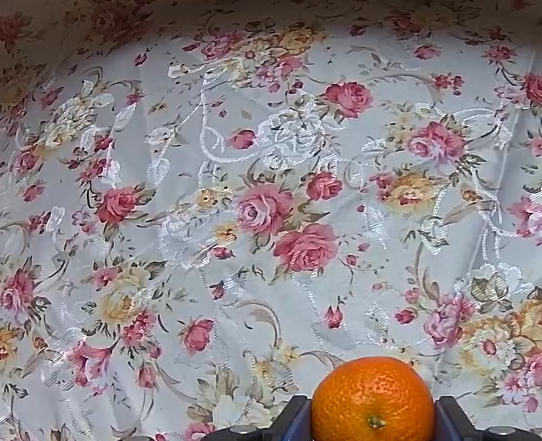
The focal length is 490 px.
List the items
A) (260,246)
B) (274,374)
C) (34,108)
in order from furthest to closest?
(34,108)
(260,246)
(274,374)

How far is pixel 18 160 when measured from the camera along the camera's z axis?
0.292 meters

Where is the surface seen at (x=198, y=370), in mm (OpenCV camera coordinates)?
(-35, 67, 217)

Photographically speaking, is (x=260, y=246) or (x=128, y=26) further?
(x=128, y=26)

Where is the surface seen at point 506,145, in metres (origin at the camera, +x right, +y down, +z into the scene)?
(0.118, -0.041, 0.229)

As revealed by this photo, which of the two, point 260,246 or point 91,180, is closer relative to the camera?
point 260,246

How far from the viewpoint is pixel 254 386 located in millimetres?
209

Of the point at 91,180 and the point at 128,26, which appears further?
the point at 128,26

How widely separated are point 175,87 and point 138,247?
3.91 inches

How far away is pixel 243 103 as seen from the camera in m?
0.270

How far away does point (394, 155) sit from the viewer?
0.240 meters

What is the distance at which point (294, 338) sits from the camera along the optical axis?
21.4cm

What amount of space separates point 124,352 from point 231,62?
171 mm

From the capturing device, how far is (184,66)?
0.949 feet

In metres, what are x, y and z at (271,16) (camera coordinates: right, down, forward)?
(-0.005, -0.131, 0.296)

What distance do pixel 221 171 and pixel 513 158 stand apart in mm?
150

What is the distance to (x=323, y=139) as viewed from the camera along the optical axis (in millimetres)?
251

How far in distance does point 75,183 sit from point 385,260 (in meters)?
0.181

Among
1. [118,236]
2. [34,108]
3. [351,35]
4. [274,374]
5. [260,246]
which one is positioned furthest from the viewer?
[34,108]

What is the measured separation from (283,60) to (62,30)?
17.5 centimetres

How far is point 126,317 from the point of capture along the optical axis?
9.18 inches

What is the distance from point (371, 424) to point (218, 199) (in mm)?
153

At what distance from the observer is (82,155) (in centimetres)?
28.0
